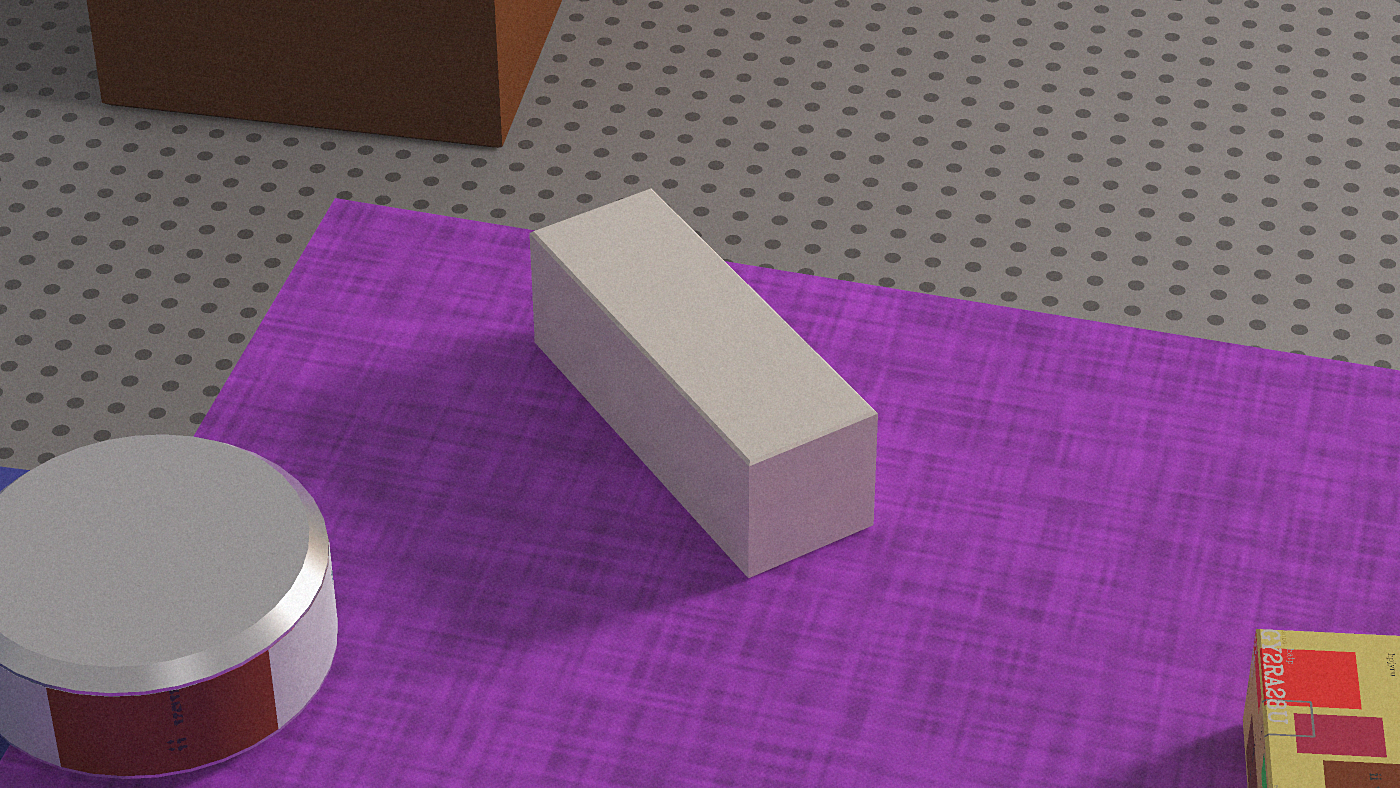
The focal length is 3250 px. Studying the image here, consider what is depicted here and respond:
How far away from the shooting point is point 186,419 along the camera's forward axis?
184.1cm

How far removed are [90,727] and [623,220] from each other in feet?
0.647

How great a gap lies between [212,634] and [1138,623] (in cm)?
21.6

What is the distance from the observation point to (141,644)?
709mm

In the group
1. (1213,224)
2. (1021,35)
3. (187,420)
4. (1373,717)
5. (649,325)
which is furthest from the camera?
(1021,35)

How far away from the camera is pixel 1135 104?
2.073 metres

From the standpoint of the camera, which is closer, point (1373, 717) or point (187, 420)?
point (1373, 717)

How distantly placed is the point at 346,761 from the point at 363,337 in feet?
0.496

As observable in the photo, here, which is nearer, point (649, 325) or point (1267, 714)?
point (1267, 714)

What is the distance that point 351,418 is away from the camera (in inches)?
32.31

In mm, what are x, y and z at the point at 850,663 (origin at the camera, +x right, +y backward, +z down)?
(35, -753, 62)

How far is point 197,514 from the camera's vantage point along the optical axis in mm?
741

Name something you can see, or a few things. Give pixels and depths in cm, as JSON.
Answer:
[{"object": "block", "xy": [704, 381], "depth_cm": 77.3}]

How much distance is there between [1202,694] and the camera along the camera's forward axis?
29.32 inches

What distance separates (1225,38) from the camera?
6.988 ft

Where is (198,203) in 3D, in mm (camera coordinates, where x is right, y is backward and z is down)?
(-308, -1997, -117)

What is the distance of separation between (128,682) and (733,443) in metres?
0.150

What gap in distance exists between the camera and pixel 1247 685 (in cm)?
74.7
